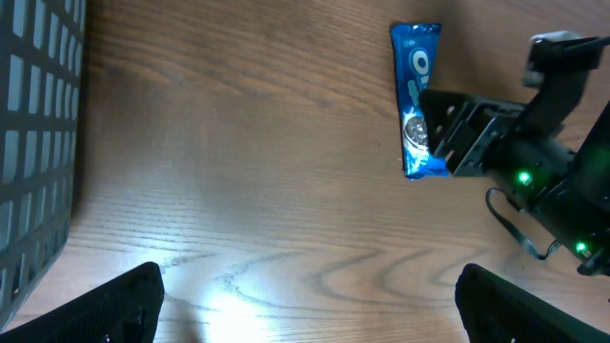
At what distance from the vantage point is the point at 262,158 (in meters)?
0.360

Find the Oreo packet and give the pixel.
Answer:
(416, 100)

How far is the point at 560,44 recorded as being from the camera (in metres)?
0.225

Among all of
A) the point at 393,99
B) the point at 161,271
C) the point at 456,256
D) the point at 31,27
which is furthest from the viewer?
the point at 456,256

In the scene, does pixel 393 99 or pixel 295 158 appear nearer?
pixel 295 158

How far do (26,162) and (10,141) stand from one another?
27mm

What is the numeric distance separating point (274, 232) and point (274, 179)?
0.065 metres

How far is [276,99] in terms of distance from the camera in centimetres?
35.8

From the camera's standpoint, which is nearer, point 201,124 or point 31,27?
point 31,27

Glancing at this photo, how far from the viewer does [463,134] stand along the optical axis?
0.867 feet

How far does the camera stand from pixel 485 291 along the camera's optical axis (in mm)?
82

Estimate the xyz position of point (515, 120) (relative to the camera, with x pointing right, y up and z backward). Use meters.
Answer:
(0.172, 0.043, -0.254)

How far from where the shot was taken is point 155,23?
31.0 cm

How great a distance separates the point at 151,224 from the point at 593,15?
2.448ft

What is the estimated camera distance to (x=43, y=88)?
0.605ft

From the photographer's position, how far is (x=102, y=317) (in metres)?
0.070

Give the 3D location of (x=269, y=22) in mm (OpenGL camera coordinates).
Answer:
(-43, 169, -347)

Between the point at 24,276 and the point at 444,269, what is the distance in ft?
1.564
